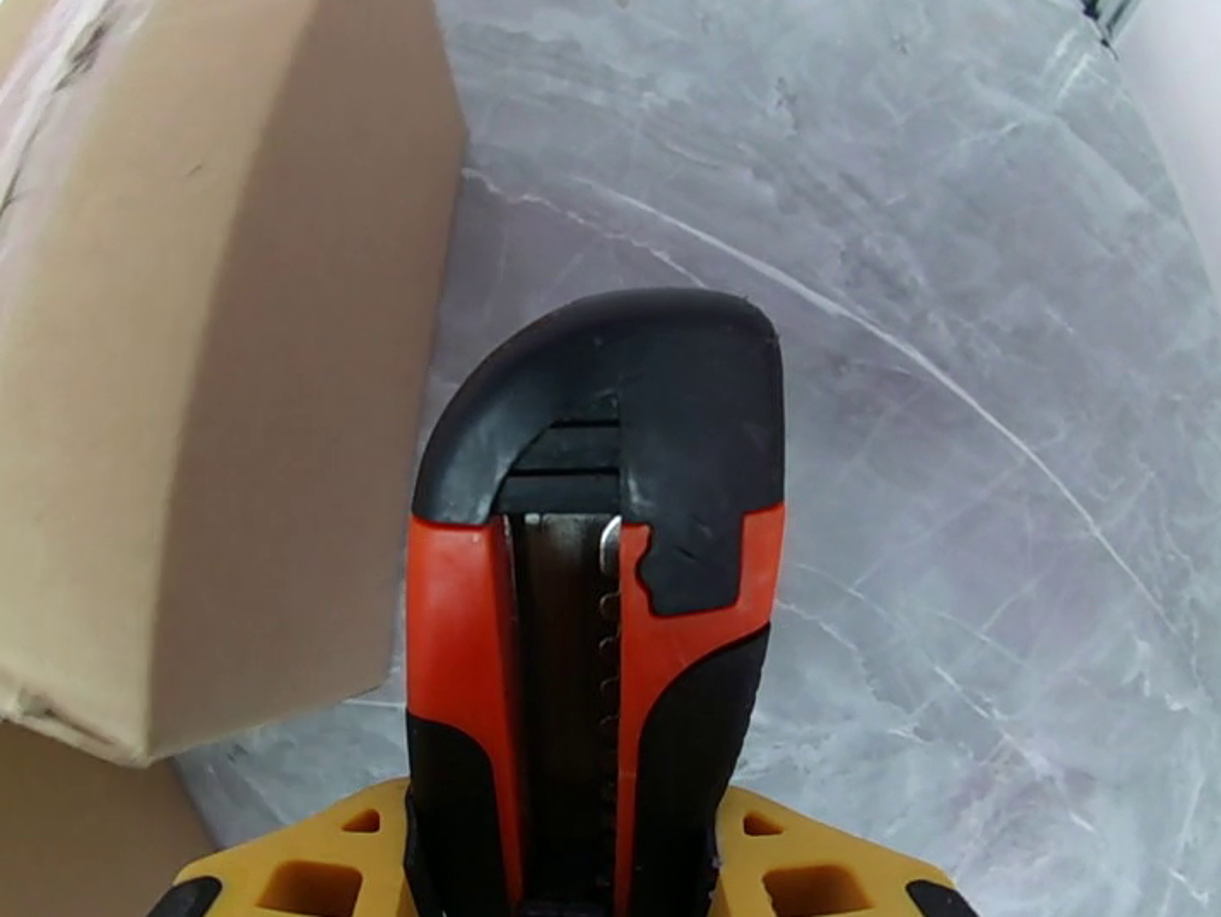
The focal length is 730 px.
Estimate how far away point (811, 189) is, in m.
0.27
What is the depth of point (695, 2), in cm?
29.9
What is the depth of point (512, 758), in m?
0.07
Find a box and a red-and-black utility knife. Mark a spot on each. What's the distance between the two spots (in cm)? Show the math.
Box: at (144, 322), depth ≈ 9.8 cm
Red-and-black utility knife: at (595, 532), depth ≈ 6.8 cm
Gap in the image plane ≈ 7.5 cm
Depth gap = 9.8 − 6.8 = 3.0 cm
Total distance = √(gap in the image plane² + depth gap²) = √(7.5² + 3.0²) = 8.1 cm
